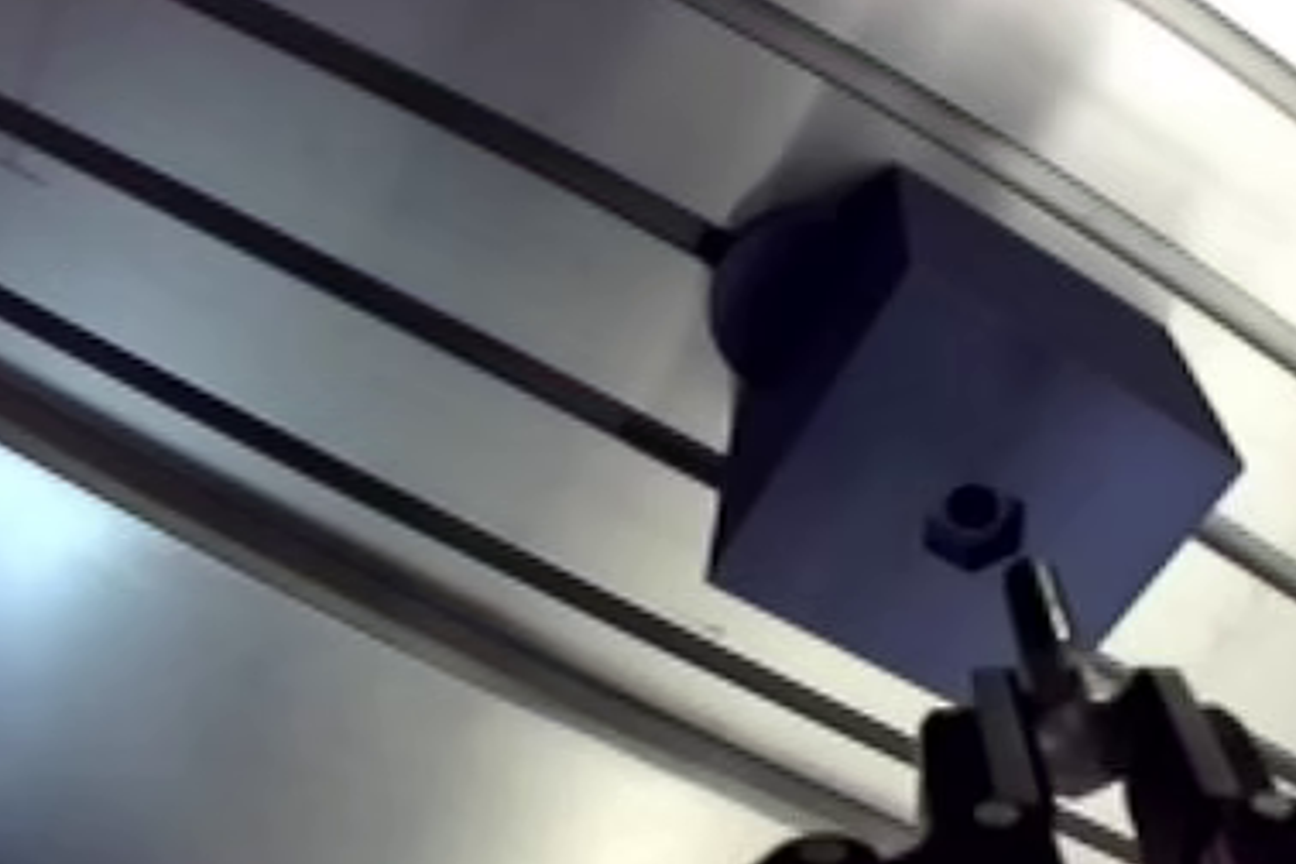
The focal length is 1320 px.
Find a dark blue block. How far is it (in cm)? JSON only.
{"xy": [951, 372], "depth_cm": 22.7}
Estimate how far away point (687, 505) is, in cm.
32.2
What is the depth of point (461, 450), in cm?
31.3
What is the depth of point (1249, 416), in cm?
30.7
